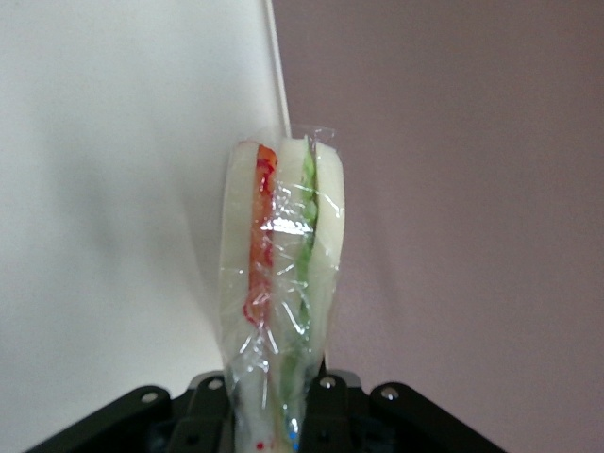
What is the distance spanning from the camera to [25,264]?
22.4 cm

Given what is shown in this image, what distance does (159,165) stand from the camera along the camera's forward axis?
234mm

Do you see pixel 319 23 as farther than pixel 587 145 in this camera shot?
No

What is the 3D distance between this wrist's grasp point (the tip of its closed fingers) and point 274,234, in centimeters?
5.1

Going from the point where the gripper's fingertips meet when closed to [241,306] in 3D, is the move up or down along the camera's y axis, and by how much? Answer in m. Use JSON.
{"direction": "up", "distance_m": 0.022}

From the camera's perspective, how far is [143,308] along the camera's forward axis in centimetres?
23.4

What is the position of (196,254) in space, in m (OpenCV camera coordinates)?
(-0.071, 0.018, 0.238)

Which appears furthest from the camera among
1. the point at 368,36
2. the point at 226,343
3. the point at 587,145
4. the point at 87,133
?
the point at 587,145

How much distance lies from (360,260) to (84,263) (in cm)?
18.0

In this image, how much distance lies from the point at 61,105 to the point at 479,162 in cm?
28.4

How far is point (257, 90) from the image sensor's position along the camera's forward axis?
0.24 m

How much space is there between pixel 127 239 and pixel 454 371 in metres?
0.24

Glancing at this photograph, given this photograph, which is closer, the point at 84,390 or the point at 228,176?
the point at 228,176

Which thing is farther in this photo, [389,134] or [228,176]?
[389,134]

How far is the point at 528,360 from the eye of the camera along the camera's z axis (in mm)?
271

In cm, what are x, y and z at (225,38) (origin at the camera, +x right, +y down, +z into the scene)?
(-5.4, -12.5, 23.9)

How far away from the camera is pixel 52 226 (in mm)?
226

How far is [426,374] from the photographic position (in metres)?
0.26

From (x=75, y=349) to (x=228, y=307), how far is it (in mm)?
147

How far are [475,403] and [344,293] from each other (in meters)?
0.13

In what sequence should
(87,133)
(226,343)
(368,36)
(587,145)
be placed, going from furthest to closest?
(587,145), (368,36), (87,133), (226,343)

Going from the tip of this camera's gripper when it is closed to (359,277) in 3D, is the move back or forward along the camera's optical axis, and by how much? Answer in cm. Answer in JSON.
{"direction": "forward", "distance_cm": 9.9}

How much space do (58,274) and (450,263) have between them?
0.26 m

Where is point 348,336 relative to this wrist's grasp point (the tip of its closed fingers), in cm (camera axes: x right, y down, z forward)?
(3.9, 2.3, 9.9)

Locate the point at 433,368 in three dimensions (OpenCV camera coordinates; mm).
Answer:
(92, 103, 262)

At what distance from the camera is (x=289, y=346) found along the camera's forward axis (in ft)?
0.44

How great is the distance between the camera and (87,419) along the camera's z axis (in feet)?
0.31
